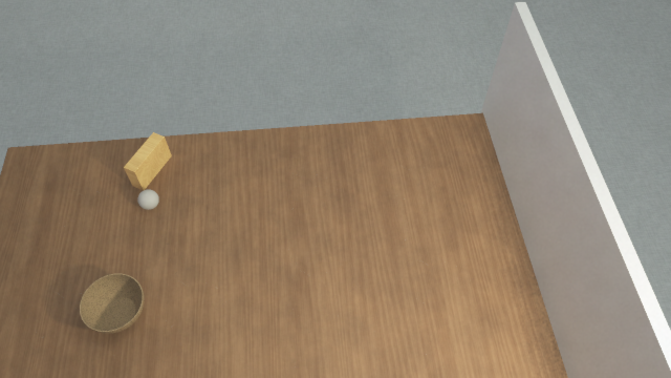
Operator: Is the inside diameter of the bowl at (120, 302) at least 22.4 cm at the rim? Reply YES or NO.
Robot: NO
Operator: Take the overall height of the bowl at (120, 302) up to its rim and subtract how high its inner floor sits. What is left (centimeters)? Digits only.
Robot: 4.5
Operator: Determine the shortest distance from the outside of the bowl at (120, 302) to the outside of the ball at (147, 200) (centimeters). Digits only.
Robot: 15.8
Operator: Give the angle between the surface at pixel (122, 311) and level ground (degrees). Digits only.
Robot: 0
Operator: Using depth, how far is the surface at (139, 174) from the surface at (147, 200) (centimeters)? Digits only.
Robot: 5.8
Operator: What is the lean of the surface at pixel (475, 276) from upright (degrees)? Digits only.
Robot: 90
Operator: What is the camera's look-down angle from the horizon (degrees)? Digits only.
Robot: 56
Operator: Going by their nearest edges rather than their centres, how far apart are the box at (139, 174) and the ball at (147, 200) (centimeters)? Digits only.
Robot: 2.0
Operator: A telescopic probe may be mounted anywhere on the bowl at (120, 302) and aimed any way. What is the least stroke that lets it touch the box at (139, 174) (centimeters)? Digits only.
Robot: 20.9
